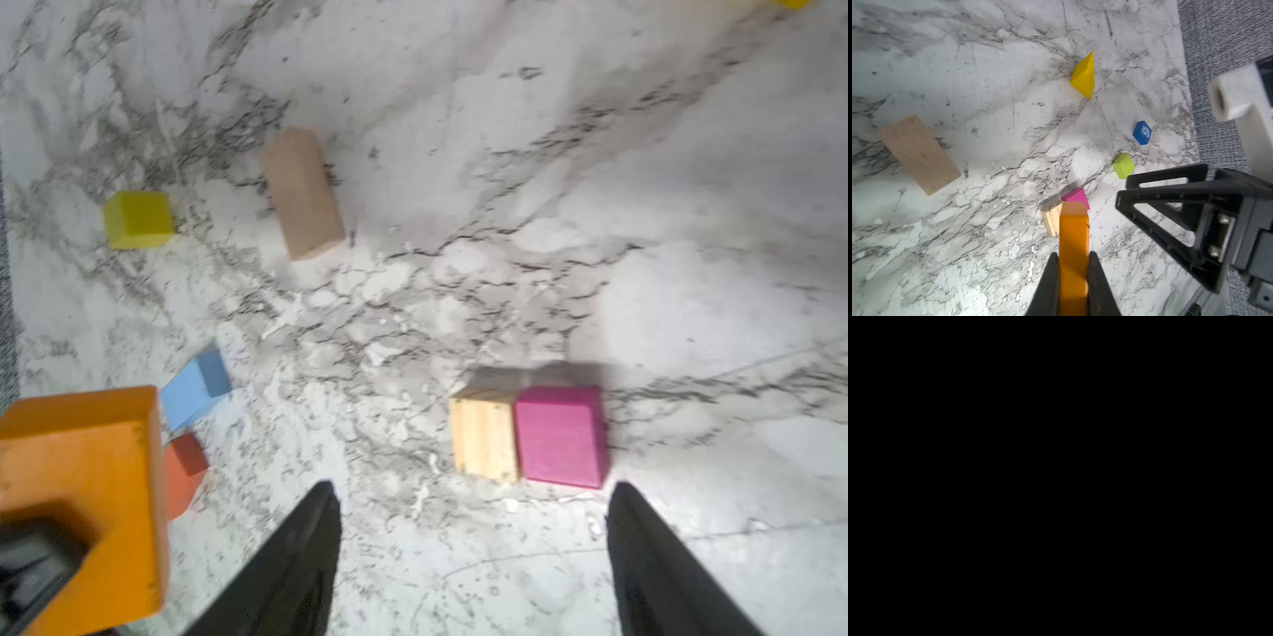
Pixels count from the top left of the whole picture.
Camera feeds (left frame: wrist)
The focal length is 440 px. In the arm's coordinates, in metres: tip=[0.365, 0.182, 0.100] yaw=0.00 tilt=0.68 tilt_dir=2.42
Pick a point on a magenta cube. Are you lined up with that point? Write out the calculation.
Magenta cube: at (559, 435)
Where the gripper would land if it went straight down: (574, 403)
Gap right in the image ≈ -0.006 m
Gap up in the image ≈ -0.013 m
Image right, in the arm's axes = (cos(yaw), sin(yaw)) = (cos(0.00), sin(0.00)) = (1.000, 0.000)
Image up, in the arm's axes = (-sin(yaw), cos(yaw)) = (0.000, 1.000)
Move = gap right × image right + gap up × image up = -0.006 × (1.000, 0.000) + (-0.013) × (0.000, 1.000) = (-0.006, -0.013) m
Goal = tip + move = (0.365, 0.182) + (-0.006, -0.013) = (0.359, 0.169) m
Distance to move = √((-0.006)² + (-0.013)²) = 0.014 m
Lined up (within 0.02 m)? 0.014 < 0.02, so yes
